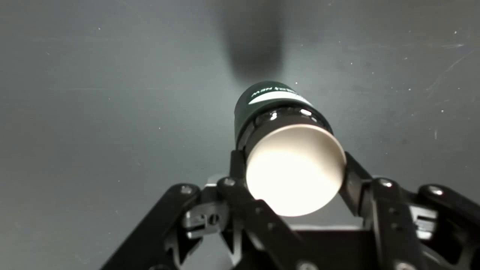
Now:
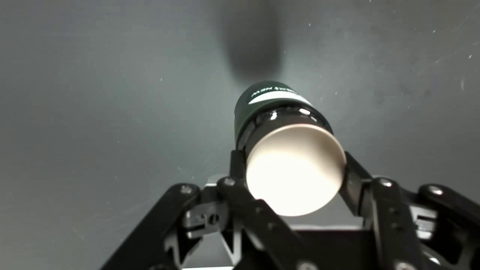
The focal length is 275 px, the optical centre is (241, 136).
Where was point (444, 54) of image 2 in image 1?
[418, 110]
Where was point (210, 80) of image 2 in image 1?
[205, 130]
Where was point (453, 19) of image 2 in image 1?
[426, 81]
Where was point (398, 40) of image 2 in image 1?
[377, 97]
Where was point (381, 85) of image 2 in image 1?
[362, 135]
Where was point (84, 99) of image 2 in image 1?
[88, 145]
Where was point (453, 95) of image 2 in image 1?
[428, 144]
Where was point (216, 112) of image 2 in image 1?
[211, 156]
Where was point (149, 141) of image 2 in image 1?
[148, 181]
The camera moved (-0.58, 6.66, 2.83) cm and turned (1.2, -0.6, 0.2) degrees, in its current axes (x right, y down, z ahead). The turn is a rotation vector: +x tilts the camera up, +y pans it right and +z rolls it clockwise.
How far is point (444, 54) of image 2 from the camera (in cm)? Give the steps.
Same point in image 1: (418, 110)
Lens distortion: small
Without the rotation = (418, 110) rotated by (-1.2, 0.6, -0.2) degrees = (422, 115)
Parallax in y = 115 - 54 = 61 px
Pixels from centre = 115 - 136 = -21 px
Depth = (focal length * move down - pixels from centre * move ahead) / parallax = (275 * 6.66 - (-21) * 2.83) / 61 = (1831.5 - (-59.43)) / 61 = 1890.93 / 61 = 31.0 cm
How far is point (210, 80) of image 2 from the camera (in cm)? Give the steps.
Same point in image 1: (205, 130)
Lens distortion: small
Without the rotation = (205, 130) rotated by (-1.2, 0.6, -0.2) degrees = (208, 136)
Parallax in y = 136 - 80 = 56 px
Pixels from centre = 136 - 136 = 0 px
Depth = (focal length * move down - pixels from centre * move ahead) / parallax = (275 * 6.66 - 0 * 2.83) / 56 = (1831.5 - 0) / 56 = 1831.5 / 56 = 32.7 cm
